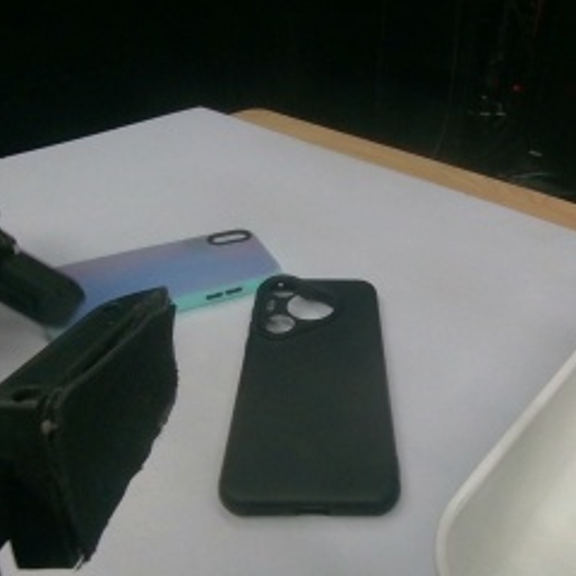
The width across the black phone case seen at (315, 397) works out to 74 mm.
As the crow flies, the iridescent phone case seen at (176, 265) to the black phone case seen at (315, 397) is 166 mm.
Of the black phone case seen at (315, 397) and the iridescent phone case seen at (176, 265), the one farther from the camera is the iridescent phone case.
